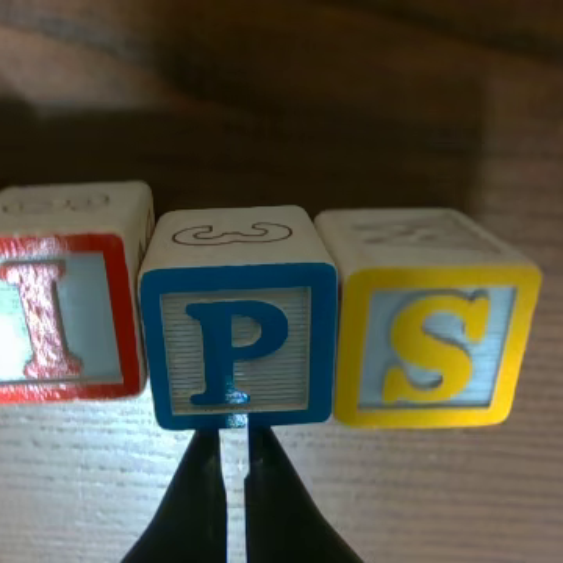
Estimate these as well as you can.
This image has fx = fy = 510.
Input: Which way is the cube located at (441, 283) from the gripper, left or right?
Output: For the cube located at (441, 283), it's right.
